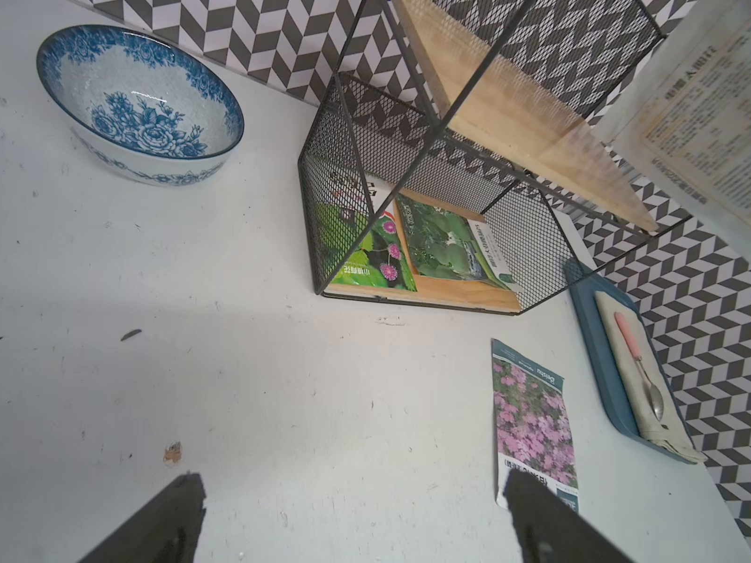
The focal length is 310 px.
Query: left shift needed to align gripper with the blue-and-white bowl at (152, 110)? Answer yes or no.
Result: Yes
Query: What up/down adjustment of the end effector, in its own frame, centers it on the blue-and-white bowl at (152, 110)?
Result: 3.8 inches up
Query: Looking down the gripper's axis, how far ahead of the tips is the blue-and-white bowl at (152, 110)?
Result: ~9.0 inches
